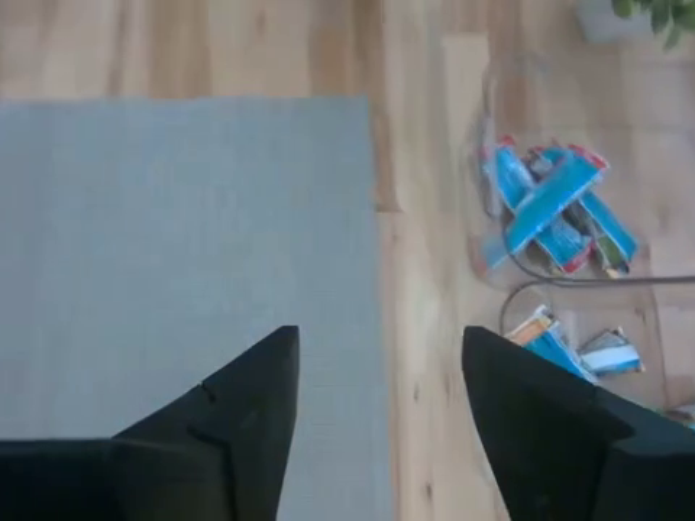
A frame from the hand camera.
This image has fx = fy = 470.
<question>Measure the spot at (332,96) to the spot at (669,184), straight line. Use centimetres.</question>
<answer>About 31.6 cm.</answer>
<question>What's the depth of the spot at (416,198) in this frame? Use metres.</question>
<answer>About 0.419 m from the camera.</answer>
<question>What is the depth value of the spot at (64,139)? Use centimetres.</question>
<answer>I'd estimate 41.7 cm.</answer>
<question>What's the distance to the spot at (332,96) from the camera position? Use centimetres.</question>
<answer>Close to 43.6 cm.</answer>
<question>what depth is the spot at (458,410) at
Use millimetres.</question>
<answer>382 mm.</answer>
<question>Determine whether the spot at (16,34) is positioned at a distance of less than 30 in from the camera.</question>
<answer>Yes.</answer>
